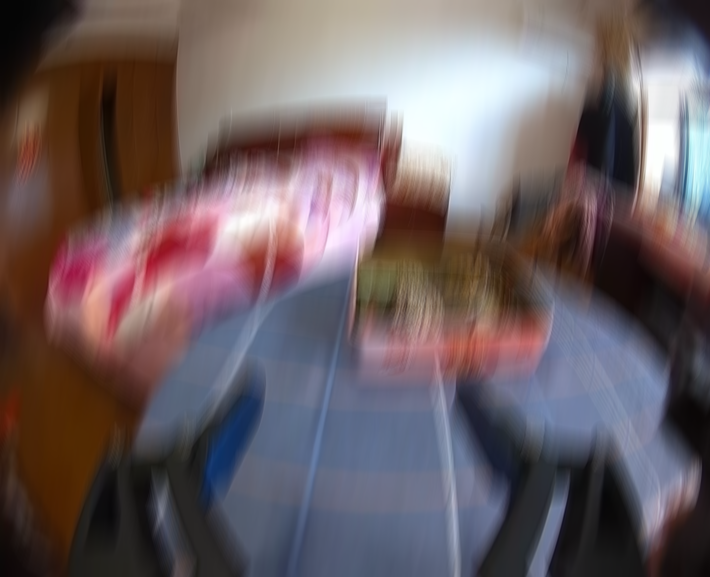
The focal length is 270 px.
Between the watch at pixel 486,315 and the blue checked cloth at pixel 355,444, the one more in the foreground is the blue checked cloth.
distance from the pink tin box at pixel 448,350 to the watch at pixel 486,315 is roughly 0.069 m
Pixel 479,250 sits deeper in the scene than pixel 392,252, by 1.696 m.
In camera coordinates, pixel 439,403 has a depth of 0.205 m.
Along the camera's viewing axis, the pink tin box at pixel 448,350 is 0.228 m out.
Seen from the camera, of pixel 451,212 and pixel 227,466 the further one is pixel 451,212.
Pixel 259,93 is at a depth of 2.000 m.
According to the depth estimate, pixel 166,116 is 2.079 m from the camera.
